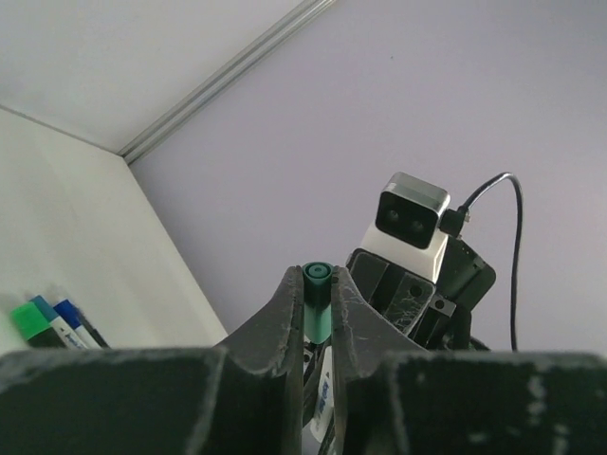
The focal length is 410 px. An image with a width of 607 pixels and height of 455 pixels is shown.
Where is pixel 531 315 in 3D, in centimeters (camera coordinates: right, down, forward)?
(39.3, 15.1, 67.9)

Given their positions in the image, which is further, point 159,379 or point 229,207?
point 229,207

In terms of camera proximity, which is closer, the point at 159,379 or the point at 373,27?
the point at 159,379

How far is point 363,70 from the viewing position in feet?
2.629

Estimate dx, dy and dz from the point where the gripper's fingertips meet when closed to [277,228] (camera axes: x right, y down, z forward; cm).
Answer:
(-5.6, -1.5, 66.1)

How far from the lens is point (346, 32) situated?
818mm

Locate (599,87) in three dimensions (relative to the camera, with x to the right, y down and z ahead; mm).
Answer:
(524, -247, 689)

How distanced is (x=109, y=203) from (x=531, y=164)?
2.404 ft

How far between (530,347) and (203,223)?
0.655 metres

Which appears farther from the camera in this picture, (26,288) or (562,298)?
(562,298)

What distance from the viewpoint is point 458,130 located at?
74.3 cm

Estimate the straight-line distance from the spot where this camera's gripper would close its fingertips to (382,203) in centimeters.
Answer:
13.3

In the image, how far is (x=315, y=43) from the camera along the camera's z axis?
2.732ft

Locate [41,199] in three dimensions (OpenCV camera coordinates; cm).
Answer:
(-34.6, -3.7, 55.2)

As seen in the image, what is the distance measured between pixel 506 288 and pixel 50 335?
0.664 meters

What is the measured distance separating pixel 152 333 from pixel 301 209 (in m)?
0.360

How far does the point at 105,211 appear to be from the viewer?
668mm

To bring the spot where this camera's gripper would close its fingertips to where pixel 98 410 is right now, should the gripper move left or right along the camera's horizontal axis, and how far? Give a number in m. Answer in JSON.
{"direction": "left", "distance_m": 0.022}

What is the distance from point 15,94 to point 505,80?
81.4cm

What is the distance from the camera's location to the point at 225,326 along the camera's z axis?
2.612 ft

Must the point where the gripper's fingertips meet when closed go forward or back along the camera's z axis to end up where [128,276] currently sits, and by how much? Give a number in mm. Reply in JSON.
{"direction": "forward", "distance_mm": 461}

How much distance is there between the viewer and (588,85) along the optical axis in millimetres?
693

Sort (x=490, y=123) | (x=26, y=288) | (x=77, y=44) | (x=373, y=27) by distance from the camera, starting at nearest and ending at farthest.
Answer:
(x=26, y=288) → (x=77, y=44) → (x=490, y=123) → (x=373, y=27)

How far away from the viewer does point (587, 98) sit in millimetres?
691

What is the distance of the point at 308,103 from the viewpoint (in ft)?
2.700

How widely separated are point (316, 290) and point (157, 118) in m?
0.846

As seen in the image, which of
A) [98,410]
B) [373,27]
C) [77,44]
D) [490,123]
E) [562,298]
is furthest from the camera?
[373,27]
